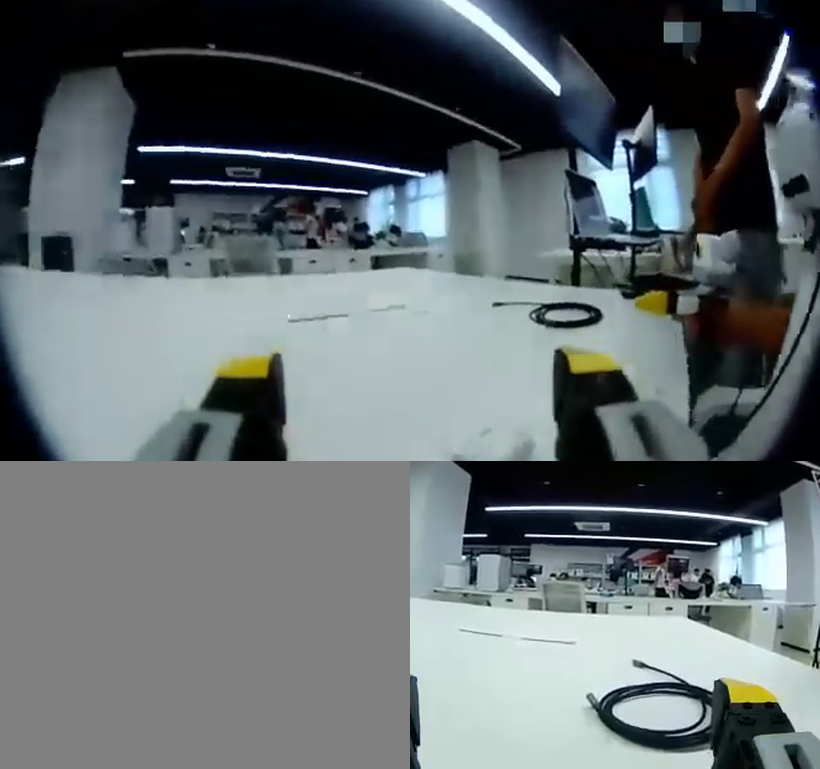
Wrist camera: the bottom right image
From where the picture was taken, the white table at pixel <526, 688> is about 0.31 metres away.
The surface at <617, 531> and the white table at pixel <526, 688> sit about 5.10 metres from each other.
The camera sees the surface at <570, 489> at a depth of 4.17 metres.
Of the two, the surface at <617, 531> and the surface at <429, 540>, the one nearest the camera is the surface at <429, 540>.
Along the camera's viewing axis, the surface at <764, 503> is 4.36 metres out.
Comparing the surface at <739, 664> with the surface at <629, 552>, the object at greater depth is the surface at <629, 552>.
